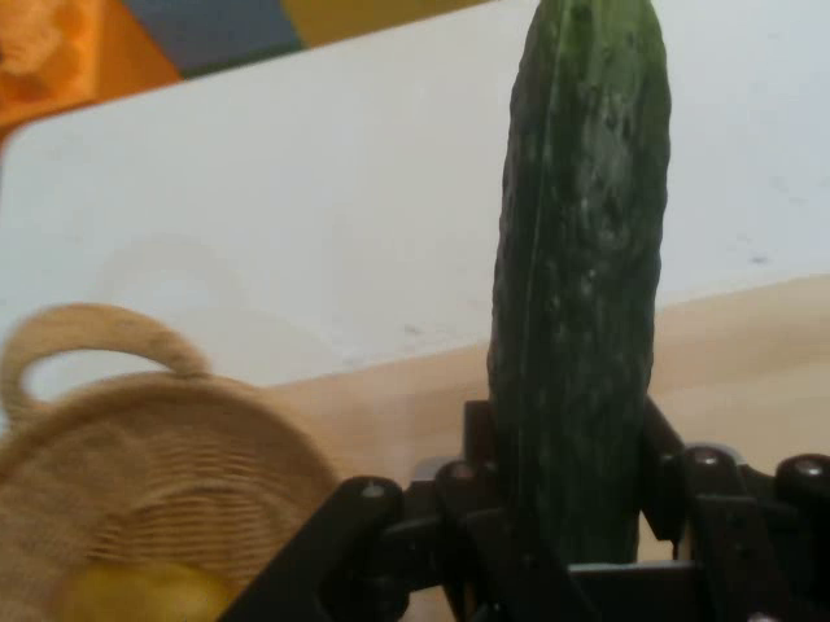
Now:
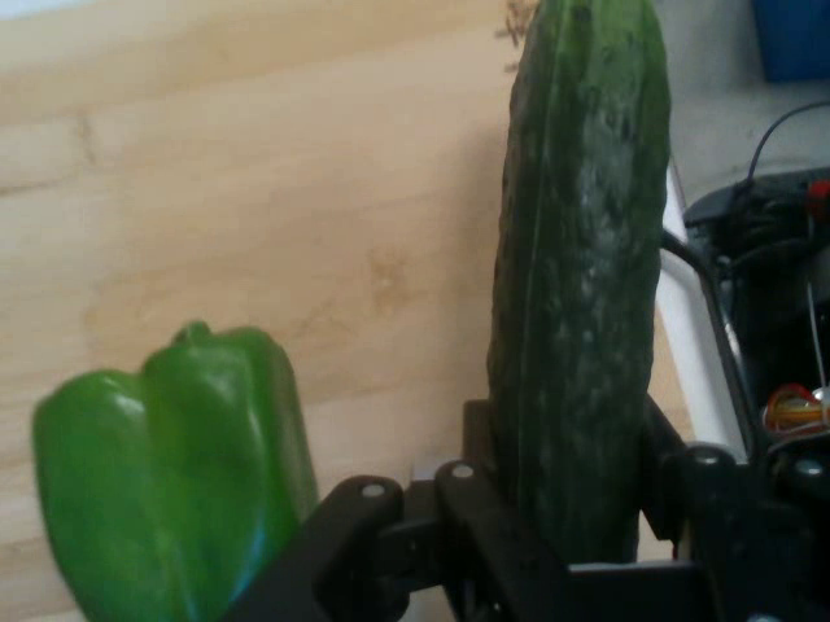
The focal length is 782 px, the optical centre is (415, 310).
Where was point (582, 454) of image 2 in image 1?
moved
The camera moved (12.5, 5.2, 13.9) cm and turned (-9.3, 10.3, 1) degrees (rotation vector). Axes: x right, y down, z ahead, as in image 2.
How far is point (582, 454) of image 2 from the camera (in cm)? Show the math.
In image 1: it moved, so can't triangulate
Estimated depth ≈ 14.6 cm
